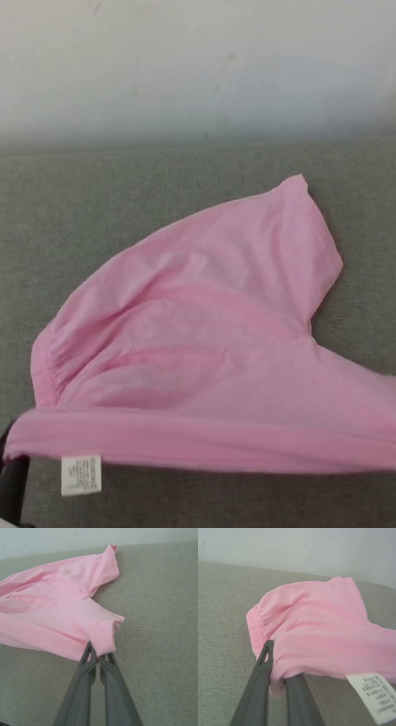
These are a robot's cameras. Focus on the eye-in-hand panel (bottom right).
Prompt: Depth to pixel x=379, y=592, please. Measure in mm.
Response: 514 mm.

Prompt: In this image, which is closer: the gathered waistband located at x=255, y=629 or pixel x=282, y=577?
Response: The gathered waistband located at x=255, y=629.

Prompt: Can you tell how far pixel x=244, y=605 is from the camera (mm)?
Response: 268 mm.

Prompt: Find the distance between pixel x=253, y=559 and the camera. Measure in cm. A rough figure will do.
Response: 52 cm.

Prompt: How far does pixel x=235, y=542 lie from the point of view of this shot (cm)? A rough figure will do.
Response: 46 cm.

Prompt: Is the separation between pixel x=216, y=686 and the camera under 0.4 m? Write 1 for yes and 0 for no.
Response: 1

